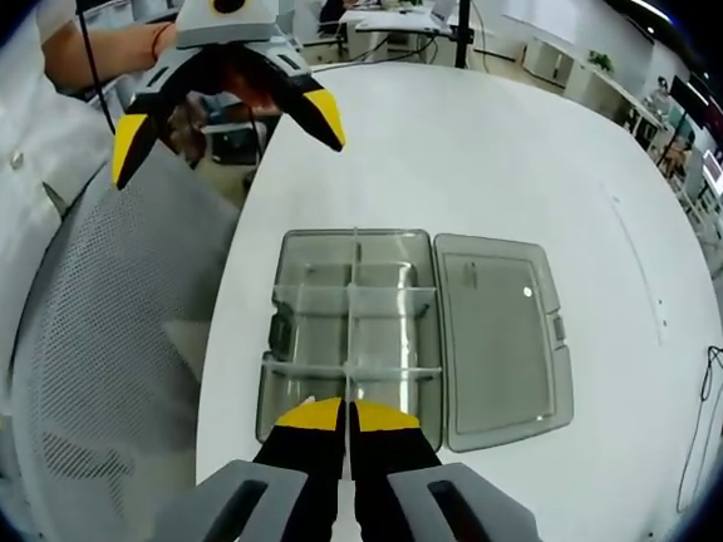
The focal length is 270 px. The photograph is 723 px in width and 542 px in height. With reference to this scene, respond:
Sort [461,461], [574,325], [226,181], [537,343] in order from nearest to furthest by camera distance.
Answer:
[461,461] → [537,343] → [574,325] → [226,181]

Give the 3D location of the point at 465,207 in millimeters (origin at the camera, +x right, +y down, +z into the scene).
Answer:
(115, -71, 273)

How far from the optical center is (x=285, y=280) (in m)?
0.198

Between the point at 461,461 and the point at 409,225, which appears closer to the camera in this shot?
the point at 461,461

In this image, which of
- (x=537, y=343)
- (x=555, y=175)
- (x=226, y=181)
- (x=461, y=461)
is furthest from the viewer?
(x=226, y=181)

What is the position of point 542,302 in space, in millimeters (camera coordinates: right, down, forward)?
(157, 26, 190)

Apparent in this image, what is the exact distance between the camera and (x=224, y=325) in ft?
0.707

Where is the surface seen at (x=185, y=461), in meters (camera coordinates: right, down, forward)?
(-0.159, 0.172, 0.154)

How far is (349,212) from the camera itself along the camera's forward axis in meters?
0.273

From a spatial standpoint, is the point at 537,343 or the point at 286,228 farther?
the point at 286,228

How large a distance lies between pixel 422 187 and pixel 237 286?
22.5cm

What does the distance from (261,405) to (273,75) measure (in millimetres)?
227

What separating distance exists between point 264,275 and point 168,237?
4.15 inches

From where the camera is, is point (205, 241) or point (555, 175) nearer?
point (205, 241)

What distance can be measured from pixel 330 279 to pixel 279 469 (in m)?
0.187

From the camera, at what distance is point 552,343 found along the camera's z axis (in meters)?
0.172

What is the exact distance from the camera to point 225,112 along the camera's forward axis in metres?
0.718

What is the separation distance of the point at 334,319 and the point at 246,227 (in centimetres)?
14.6

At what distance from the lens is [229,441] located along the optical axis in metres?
0.164

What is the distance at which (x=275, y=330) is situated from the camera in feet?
0.567

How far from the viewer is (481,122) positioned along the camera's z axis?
0.373m

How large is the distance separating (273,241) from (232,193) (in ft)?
4.447

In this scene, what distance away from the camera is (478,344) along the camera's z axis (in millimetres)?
178
